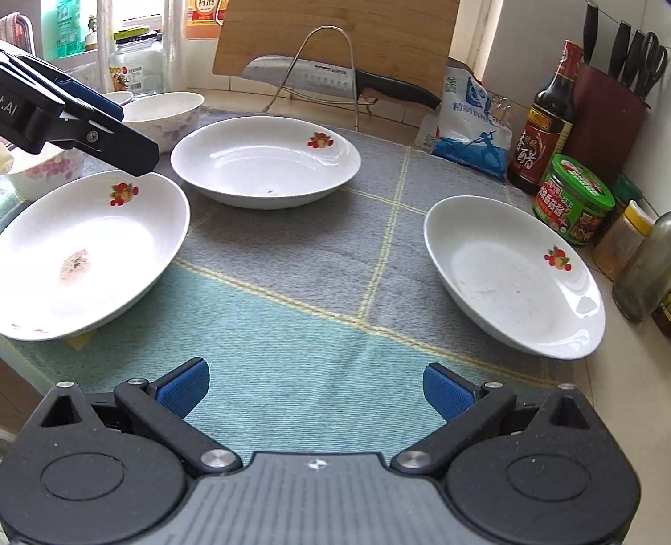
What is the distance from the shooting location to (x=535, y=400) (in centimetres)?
7.9

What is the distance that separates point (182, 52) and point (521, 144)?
58.1 centimetres

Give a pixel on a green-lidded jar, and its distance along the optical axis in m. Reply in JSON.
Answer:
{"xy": [571, 201], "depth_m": 0.316}

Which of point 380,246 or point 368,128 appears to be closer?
point 380,246

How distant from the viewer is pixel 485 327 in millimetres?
192

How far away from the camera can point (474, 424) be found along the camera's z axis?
66 mm

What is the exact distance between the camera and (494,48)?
39.0 centimetres

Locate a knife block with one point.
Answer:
(605, 119)

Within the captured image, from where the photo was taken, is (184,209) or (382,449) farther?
(184,209)

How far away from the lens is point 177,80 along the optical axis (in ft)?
1.592

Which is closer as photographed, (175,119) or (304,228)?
(304,228)

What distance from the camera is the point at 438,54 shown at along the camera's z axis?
39.2 cm

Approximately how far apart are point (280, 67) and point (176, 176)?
25.4cm

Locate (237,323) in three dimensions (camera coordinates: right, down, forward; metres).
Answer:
(-0.060, 0.031, 0.195)

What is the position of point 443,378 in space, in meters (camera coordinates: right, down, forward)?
(0.039, 0.037, 0.109)

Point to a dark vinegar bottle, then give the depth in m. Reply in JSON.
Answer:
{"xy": [547, 123], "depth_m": 0.348}

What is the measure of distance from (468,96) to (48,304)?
54.8cm

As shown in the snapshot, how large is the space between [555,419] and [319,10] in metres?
0.538

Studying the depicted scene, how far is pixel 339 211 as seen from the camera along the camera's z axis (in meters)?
0.294

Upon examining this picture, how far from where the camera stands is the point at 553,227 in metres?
0.349
